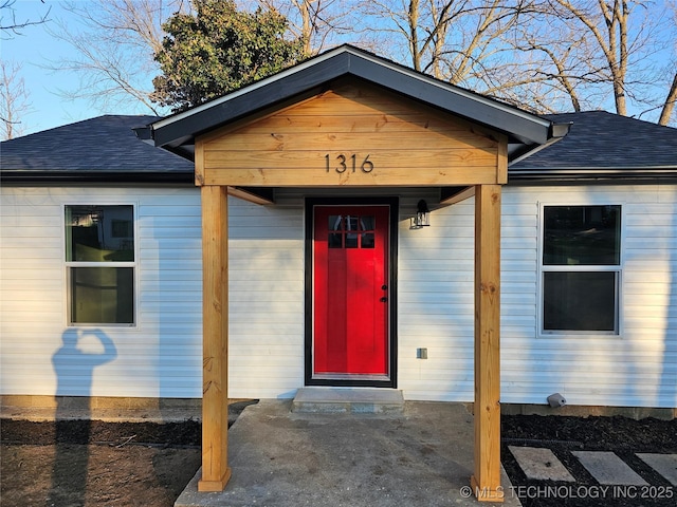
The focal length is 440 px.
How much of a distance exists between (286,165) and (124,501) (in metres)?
2.62

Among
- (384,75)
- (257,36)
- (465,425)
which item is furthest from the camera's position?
(257,36)

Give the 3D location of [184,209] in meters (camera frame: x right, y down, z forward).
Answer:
(-1.66, -0.47, 4.73)

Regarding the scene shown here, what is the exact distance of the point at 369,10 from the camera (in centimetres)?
1386

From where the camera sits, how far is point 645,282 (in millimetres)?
4461

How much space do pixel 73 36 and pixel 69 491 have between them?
53.4ft

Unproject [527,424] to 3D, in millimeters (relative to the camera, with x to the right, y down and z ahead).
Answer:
(1903, 1721, 4410)

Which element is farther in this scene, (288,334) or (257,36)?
(257,36)

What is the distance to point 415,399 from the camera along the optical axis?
15.3 feet

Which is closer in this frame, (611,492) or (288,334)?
(611,492)

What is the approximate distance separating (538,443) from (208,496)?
9.70ft

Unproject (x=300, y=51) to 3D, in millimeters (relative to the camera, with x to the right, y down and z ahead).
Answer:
(-1077, -5807, 12547)

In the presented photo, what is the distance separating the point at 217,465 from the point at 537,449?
9.16ft

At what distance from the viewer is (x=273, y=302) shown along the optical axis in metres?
4.78

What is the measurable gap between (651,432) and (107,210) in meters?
6.00

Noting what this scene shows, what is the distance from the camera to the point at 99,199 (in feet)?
15.5

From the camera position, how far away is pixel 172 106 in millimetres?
13000

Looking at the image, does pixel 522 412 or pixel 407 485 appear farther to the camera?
pixel 522 412

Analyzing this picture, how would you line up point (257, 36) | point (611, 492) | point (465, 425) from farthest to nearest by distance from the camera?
point (257, 36), point (465, 425), point (611, 492)

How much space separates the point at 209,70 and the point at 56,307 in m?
8.40

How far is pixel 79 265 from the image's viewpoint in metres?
4.77

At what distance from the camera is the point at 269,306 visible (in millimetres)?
4781

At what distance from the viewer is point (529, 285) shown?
4.58 m
